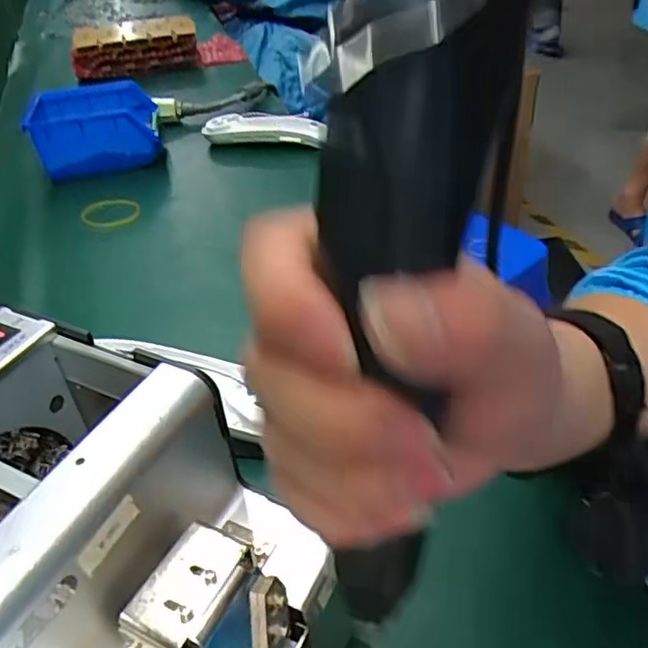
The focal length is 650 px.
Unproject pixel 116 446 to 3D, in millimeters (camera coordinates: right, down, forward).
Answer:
(-72, 42, 223)

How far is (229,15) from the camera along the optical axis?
146.1cm

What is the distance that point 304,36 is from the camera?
1438 millimetres

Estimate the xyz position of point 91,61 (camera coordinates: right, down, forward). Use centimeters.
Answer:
(-35.4, -40.0, 98.5)

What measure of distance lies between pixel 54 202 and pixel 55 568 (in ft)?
1.871

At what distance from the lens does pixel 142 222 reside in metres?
0.653

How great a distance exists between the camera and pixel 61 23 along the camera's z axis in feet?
4.403

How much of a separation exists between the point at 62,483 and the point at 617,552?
20.3 centimetres

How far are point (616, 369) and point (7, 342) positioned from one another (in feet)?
0.820

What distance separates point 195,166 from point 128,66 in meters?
0.375

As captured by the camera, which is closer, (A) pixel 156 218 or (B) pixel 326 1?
(A) pixel 156 218

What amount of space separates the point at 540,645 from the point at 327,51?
55.51 inches

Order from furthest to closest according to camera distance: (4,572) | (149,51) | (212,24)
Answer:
(212,24) → (149,51) → (4,572)

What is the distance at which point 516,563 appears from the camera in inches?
11.82

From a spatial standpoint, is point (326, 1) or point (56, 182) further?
point (326, 1)

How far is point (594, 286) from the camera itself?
13.15 inches

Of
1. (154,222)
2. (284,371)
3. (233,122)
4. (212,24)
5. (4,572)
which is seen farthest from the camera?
(212,24)

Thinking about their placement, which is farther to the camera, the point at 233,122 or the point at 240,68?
the point at 240,68

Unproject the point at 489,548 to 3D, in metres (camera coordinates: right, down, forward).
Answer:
(0.078, 0.105, 0.303)

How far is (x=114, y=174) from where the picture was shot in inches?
28.43

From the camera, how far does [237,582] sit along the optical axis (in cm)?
23.0

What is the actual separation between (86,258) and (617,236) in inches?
69.66

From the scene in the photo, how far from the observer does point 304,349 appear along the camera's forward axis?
153 millimetres
